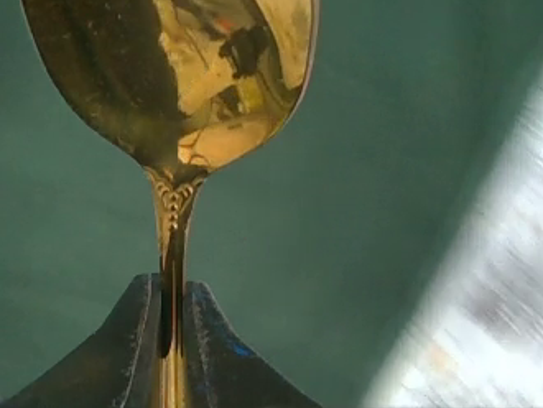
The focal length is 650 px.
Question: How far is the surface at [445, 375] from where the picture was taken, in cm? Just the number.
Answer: 36

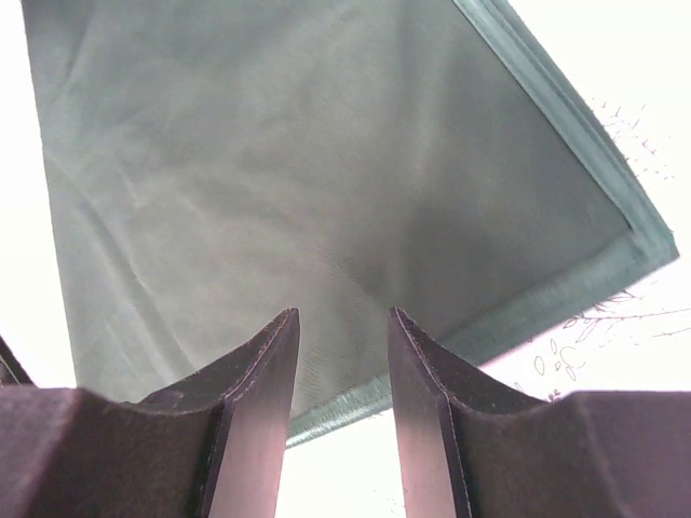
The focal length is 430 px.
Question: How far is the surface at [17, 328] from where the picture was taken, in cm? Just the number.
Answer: 39

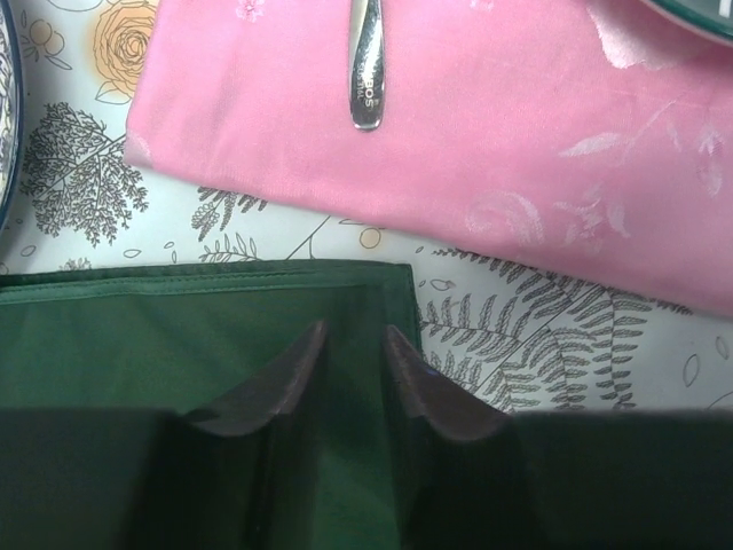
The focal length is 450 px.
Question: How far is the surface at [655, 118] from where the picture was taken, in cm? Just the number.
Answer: 16

